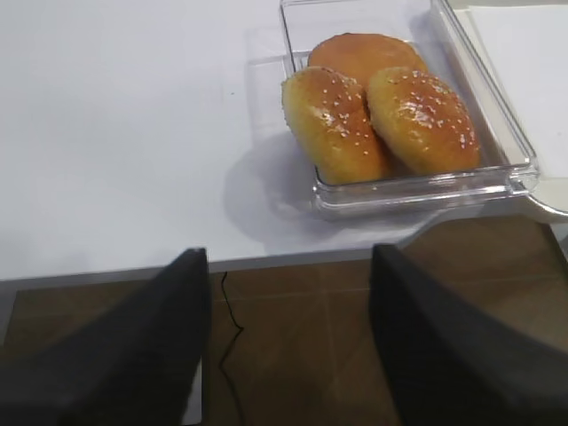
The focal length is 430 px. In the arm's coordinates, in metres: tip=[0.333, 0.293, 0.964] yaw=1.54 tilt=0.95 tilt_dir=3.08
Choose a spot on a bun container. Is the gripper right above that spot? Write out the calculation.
Bun container: pixel (417, 190)
Spot straight below the gripper: (277, 384)
Gap right in the picture ≈ 0.083 m
Gap up in the picture ≈ 0.099 m
Picture right, in the arm's axes = (cos(yaw), sin(yaw)) = (cos(1.54), sin(1.54)) = (0.031, 1.000)
Picture up, in the arm's axes = (-sin(yaw), cos(yaw)) = (-1.000, 0.031)
Move = gap right * picture right + gap up * picture up = 0.083 * (0.031, 1.000) + 0.099 * (-1.000, 0.031) = (-0.096, 0.086) m
Goal = tip + move = (0.333, 0.293) + (-0.096, 0.086) = (0.237, 0.379) m
Length of the move = sqrt((-0.096)^2 + 0.086^2) = 0.129 m
Lined up (within 0.02 m)? 0.129 >= 0.02, so no
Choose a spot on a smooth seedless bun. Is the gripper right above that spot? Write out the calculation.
Smooth seedless bun: pixel (365, 55)
Spot straight below the gripper: (277, 384)
Gap right in the picture ≈ 0.067 m
Gap up in the picture ≈ 0.223 m
Picture right, in the arm's axes = (cos(yaw), sin(yaw)) = (cos(1.54), sin(1.54)) = (0.031, 1.000)
Picture up, in the arm's axes = (-sin(yaw), cos(yaw)) = (-1.000, 0.031)
Move = gap right * picture right + gap up * picture up = 0.067 * (0.031, 1.000) + 0.223 * (-1.000, 0.031) = (-0.221, 0.074) m
Goal = tip + move = (0.333, 0.293) + (-0.221, 0.074) = (0.112, 0.367) m
Length of the move = sqrt((-0.221)^2 + 0.074^2) = 0.233 m
Lined up (within 0.02 m)? 0.233 >= 0.02, so no
